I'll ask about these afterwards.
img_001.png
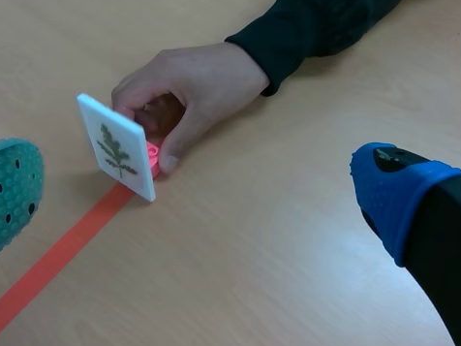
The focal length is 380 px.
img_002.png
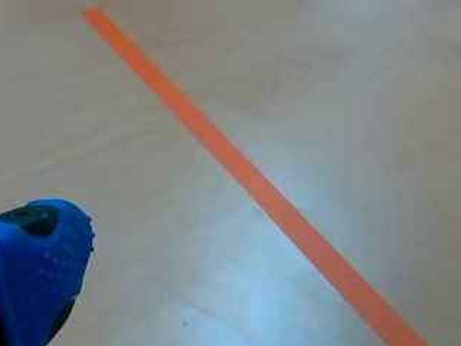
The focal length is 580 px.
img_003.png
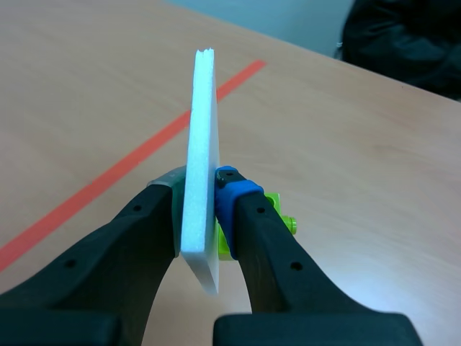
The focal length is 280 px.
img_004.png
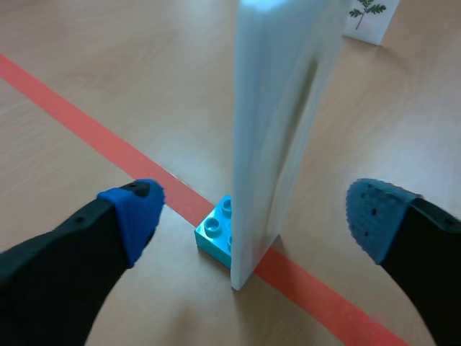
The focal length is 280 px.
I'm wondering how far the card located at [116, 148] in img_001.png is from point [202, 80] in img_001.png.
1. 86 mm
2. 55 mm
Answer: 1. 86 mm
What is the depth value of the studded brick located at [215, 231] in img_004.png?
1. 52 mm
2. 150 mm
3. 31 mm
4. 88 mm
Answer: 2. 150 mm
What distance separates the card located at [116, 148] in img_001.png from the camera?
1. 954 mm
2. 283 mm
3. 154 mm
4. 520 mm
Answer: 2. 283 mm
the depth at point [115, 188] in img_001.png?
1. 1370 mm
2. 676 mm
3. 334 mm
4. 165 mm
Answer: 3. 334 mm
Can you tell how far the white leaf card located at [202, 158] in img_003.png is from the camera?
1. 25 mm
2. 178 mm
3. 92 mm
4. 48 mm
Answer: 3. 92 mm
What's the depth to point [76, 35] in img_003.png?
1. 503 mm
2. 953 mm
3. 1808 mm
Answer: 1. 503 mm
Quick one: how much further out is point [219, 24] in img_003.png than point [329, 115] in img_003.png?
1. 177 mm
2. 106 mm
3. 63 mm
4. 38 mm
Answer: 1. 177 mm
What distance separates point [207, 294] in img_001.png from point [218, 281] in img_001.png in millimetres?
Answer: 12 mm.
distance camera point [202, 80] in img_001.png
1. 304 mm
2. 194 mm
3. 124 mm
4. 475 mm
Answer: 1. 304 mm
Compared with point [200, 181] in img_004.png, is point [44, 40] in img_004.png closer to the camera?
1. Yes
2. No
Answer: 2. No
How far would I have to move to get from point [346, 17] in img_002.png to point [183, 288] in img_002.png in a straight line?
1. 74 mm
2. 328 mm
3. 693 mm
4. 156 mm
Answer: 2. 328 mm
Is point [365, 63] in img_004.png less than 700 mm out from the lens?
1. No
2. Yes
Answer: 2. Yes
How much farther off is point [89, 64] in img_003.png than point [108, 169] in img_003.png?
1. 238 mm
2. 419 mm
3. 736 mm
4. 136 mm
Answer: 4. 136 mm
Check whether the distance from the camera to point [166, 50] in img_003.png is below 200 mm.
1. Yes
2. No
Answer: 2. No
